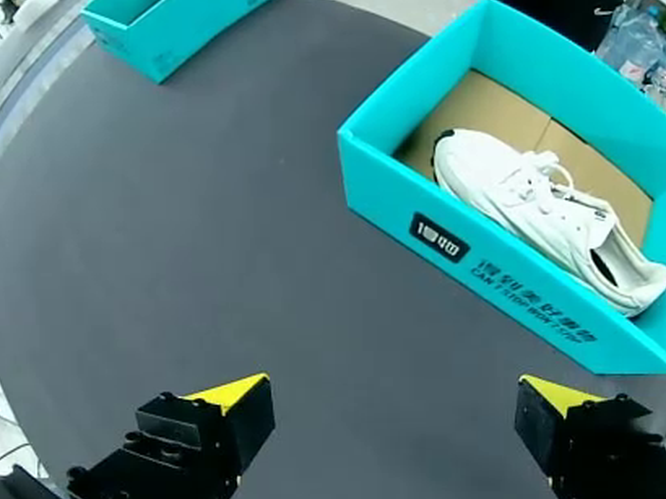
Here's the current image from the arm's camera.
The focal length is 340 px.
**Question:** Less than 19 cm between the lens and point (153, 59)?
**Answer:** no

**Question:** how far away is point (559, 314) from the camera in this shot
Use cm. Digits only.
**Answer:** 25.0

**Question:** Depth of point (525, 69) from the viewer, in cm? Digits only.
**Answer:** 36.2

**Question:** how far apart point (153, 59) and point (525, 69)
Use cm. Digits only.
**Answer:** 58.0

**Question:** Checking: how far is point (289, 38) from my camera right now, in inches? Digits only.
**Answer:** 19.6

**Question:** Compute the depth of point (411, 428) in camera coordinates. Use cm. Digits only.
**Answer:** 31.3

